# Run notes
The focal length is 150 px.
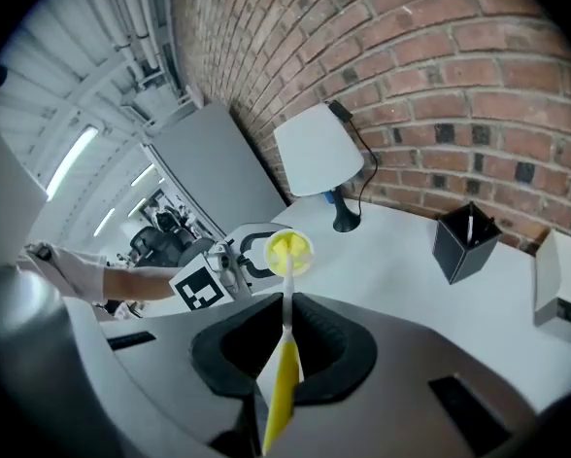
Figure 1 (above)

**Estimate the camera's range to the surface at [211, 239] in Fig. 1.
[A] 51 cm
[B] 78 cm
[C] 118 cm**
C

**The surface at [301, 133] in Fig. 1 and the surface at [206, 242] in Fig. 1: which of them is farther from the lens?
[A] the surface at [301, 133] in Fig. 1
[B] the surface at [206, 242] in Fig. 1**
B

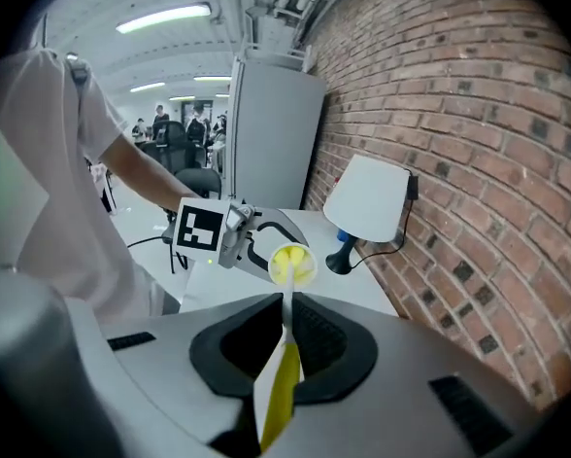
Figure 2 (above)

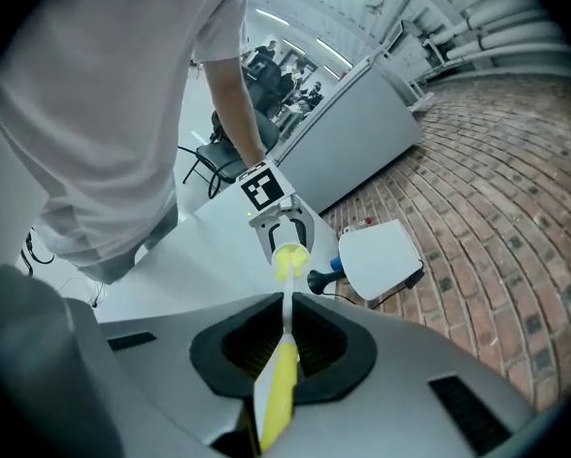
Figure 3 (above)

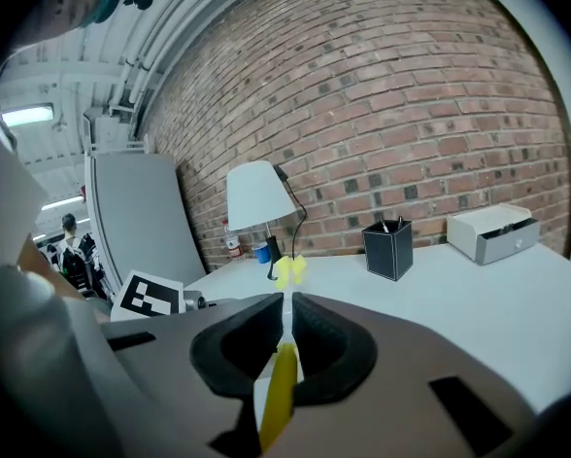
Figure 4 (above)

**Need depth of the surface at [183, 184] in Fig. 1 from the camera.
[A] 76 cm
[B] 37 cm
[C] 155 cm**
A

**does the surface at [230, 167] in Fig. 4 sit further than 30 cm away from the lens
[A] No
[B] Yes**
B

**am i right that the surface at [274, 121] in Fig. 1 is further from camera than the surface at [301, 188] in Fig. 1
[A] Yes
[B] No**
A

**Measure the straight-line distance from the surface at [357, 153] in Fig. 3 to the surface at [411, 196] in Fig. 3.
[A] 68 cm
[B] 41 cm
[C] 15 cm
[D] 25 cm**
B

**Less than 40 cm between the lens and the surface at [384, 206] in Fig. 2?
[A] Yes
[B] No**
A

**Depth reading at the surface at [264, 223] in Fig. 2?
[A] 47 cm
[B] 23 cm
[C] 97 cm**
B

